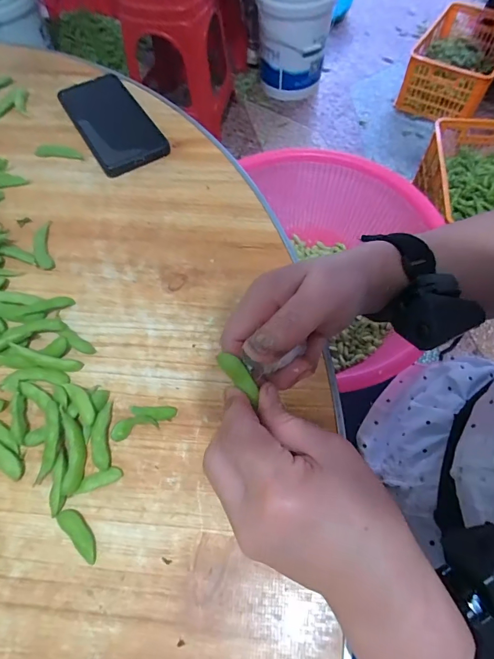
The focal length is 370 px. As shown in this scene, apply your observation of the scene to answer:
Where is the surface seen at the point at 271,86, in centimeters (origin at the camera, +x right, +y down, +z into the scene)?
(11.4, -113.8, 174.1)

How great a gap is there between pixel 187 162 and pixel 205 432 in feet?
0.935

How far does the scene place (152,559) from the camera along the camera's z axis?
0.248 meters

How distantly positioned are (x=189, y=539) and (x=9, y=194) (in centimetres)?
37.5

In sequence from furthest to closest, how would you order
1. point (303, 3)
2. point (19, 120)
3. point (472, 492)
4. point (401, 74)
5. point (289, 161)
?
point (401, 74) > point (303, 3) > point (289, 161) > point (19, 120) > point (472, 492)

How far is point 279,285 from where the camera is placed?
0.220 meters

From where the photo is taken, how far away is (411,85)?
1545mm

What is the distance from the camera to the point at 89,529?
0.836 ft

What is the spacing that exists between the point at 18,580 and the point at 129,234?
0.937ft

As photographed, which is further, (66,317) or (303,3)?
(303,3)

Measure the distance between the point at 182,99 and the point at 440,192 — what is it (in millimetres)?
1604

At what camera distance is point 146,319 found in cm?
32.2

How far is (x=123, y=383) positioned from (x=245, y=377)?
5.25 inches

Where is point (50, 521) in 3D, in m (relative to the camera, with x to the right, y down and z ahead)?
(-0.137, 0.134, 0.259)

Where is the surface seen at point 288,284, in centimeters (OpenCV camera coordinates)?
(2.4, -2.6, 21.8)

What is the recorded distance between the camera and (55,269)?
347 mm

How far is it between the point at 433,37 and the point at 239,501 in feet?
6.822

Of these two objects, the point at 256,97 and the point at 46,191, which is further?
the point at 256,97

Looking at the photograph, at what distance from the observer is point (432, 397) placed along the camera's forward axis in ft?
1.336

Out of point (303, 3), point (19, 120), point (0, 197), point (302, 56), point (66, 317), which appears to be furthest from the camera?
point (302, 56)

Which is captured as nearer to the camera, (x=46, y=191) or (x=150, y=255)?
(x=150, y=255)

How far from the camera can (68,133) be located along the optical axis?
424 millimetres

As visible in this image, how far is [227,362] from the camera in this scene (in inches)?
8.50
